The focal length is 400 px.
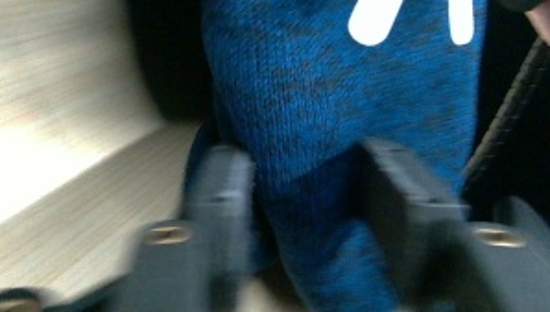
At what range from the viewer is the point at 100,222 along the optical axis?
11.6 centimetres

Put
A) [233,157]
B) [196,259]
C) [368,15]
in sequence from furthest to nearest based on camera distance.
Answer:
1. [368,15]
2. [233,157]
3. [196,259]

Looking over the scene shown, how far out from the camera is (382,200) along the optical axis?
3.31 inches

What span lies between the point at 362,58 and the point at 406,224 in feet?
0.190

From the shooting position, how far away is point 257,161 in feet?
0.306

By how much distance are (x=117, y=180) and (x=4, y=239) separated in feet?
0.114

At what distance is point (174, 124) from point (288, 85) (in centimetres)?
7.4

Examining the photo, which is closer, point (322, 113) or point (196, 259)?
point (196, 259)

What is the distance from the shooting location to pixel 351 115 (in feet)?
0.315

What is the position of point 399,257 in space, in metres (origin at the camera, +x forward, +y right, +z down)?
(0.076, 0.023, 0.019)

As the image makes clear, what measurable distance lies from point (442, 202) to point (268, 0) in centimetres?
5.8

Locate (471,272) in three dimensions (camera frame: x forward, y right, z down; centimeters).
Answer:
(6.1, 3.0, 1.8)

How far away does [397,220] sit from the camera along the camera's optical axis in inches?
3.03

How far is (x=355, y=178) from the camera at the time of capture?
9.9 centimetres

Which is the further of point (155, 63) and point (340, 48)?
point (155, 63)

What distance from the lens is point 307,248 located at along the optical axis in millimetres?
100

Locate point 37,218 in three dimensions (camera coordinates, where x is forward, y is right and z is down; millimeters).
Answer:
(105, -63, 17)

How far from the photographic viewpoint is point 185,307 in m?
0.053

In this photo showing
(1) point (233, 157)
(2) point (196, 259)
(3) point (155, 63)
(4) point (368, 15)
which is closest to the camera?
(2) point (196, 259)

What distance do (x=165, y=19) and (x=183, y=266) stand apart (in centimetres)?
14.0

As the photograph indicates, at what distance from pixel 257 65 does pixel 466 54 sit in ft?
0.242

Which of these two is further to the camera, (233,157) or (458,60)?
(458,60)

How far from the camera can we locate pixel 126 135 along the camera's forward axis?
134 mm
